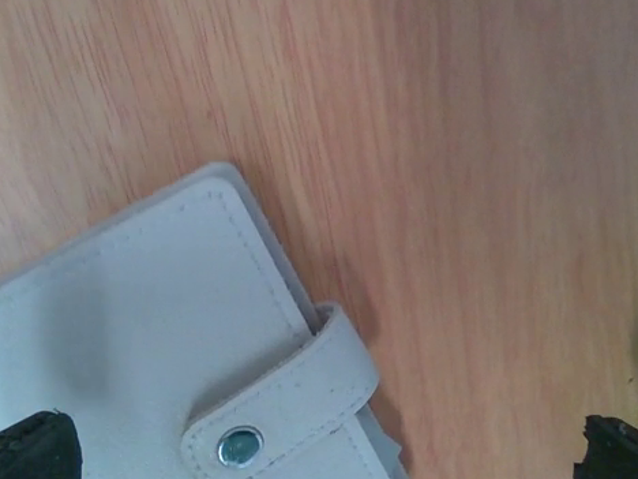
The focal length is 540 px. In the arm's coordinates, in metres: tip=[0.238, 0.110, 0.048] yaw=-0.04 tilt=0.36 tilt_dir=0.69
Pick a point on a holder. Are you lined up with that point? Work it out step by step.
Holder: pixel (123, 370)
Going straight down, the gripper lands at: (298, 386)
Offset right in the picture ~ -0.036 m
Offset up in the picture ~ 0.007 m
Picture right, in the arm's axes = (cos(yaw), sin(yaw)) = (cos(-0.04), sin(-0.04)) = (0.999, -0.040)
Picture up, in the arm's axes = (-sin(yaw), cos(yaw)) = (0.040, 0.999)
Move = offset right * picture right + offset up * picture up = -0.036 * (0.999, -0.040) + 0.007 * (0.040, 0.999) = (-0.036, 0.008) m
New position = tip + move = (0.238, 0.110) + (-0.036, 0.008) = (0.202, 0.118) m
Distance to move = sqrt((-0.036)**2 + 0.008**2) = 0.037 m
Lined up (within 0.02 m)? 0.037 >= 0.02, so no
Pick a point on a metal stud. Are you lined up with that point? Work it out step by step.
Metal stud: pixel (240, 446)
Going straight down, the gripper lands at: (298, 386)
Offset right in the picture ~ -0.013 m
Offset up in the picture ~ -0.013 m
Picture right, in the arm's axes = (cos(yaw), sin(yaw)) = (cos(-0.04), sin(-0.04)) = (0.999, -0.040)
Picture up, in the arm's axes = (-sin(yaw), cos(yaw)) = (0.040, 0.999)
Move = offset right * picture right + offset up * picture up = -0.013 * (0.999, -0.040) + (-0.013) * (0.040, 0.999) = (-0.014, -0.012) m
New position = tip + move = (0.238, 0.110) + (-0.014, -0.012) = (0.224, 0.098) m
Distance to move = sqrt((-0.014)**2 + (-0.012)**2) = 0.018 m
Lined up (within 0.02 m)? 0.018 < 0.02, so yes
